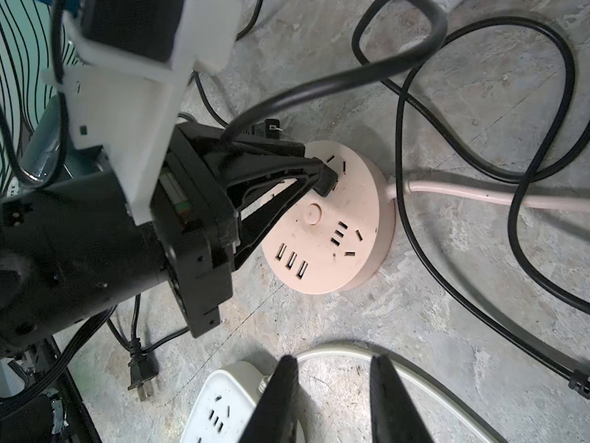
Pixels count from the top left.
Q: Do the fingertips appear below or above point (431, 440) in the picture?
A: Above
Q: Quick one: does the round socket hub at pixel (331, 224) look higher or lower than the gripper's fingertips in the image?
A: Higher
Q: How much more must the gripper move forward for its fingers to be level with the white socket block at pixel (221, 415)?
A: 93 mm
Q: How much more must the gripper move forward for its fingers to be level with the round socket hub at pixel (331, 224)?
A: 137 mm
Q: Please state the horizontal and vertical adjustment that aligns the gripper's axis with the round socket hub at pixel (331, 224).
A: Right: 3 mm, down: 38 mm
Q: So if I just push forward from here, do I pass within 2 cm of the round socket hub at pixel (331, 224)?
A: No
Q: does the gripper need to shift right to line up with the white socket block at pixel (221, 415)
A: No
